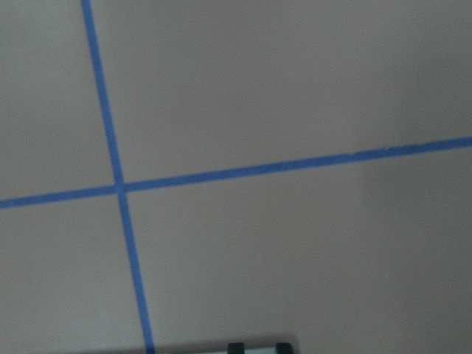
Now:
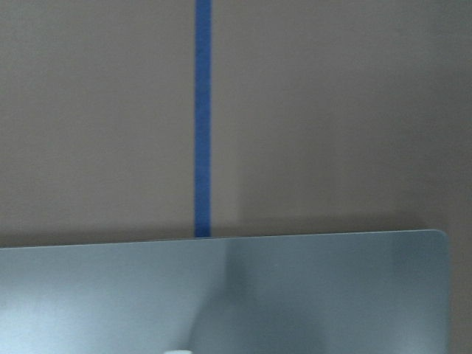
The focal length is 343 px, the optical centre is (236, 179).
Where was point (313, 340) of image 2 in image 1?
out of view
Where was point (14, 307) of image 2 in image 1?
out of view
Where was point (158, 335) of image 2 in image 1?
out of view
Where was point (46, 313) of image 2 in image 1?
out of view
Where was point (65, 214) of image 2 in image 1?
[85, 330]
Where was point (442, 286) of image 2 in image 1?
out of view
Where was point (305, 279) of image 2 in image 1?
out of view
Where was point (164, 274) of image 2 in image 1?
out of view
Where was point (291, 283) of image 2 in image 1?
out of view
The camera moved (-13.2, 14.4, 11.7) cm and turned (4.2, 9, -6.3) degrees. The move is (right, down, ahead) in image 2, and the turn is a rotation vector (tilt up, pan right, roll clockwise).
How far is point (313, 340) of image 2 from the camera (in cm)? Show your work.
Same point in image 1: out of view, so can't triangulate
Estimated depth ~ 20.2 cm
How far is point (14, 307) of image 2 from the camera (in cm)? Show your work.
Same point in image 1: out of view, so can't triangulate
Estimated depth ~ 19.3 cm
